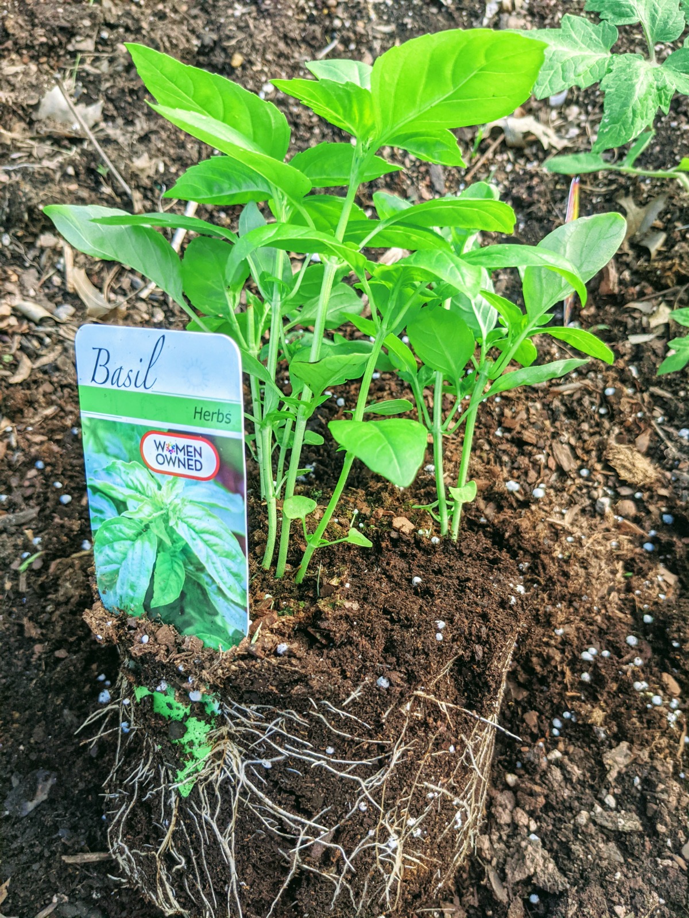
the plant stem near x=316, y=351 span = 14.2 cm
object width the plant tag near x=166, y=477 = 4.9 cm
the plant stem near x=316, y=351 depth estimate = 27.5 cm
